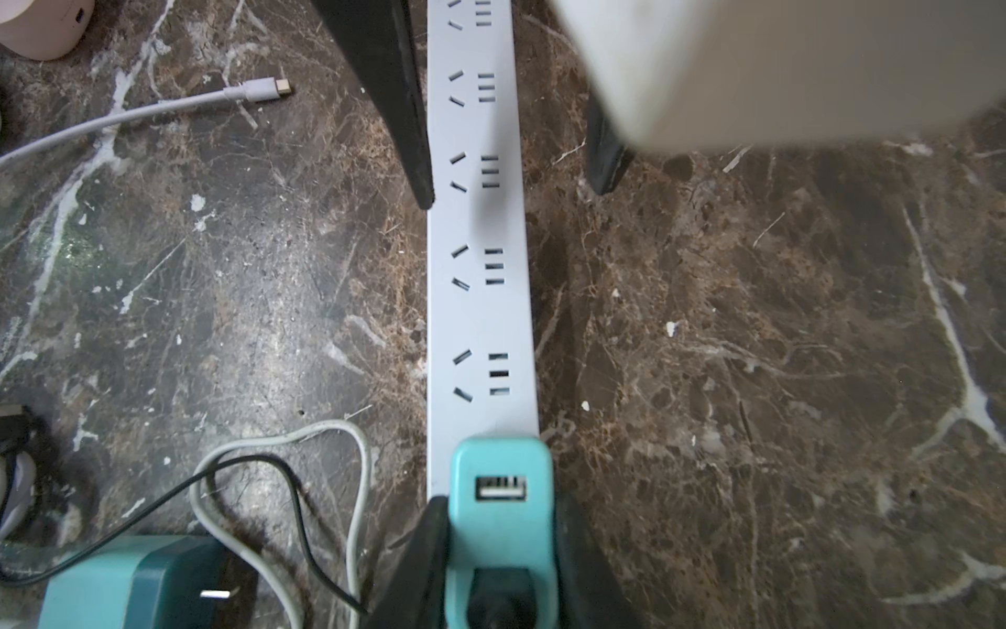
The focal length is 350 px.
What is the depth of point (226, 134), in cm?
19.4
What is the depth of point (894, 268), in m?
0.185
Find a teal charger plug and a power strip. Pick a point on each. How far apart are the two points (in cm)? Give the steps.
Teal charger plug: at (501, 507), depth ≈ 8.3 cm
Power strip: at (480, 342), depth ≈ 14.1 cm
Gap in the image plane ≈ 3.3 cm
Depth gap = 14.1 - 8.3 = 5.8 cm
Total distance = sqrt(gap in the image plane^2 + depth gap^2) = sqrt(3.3^2 + 5.8^2) = 6.7 cm
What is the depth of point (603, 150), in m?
0.125
